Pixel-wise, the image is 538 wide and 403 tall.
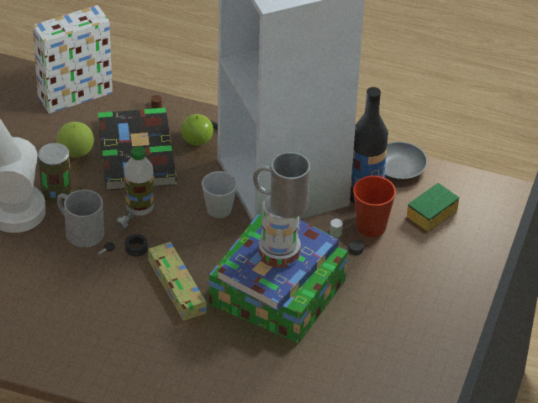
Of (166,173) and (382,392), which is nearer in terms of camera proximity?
(382,392)

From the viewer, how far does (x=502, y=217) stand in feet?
14.277

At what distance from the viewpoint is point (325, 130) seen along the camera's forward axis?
4176mm

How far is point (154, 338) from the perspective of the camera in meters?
4.081

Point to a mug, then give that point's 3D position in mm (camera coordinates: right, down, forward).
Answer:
(287,184), at (35, -33, 3905)

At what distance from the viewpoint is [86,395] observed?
3.970 meters

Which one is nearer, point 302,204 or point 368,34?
point 302,204

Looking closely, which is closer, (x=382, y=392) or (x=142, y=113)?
(x=382, y=392)

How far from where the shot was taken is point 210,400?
156.24 inches

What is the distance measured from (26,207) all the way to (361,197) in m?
0.715

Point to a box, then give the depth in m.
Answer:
(176, 281), 4.143 m

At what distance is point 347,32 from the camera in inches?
157.74

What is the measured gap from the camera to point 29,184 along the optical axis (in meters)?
4.192

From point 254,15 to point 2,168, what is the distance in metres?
0.611

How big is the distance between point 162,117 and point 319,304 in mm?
666

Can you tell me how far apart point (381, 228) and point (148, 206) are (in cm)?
50.1

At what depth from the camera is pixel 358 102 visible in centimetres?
555.6

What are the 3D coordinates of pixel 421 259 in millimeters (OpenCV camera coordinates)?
(323, 122, 4258)

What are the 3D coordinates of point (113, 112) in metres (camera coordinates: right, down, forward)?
(-0.349, -0.201, 4.524)
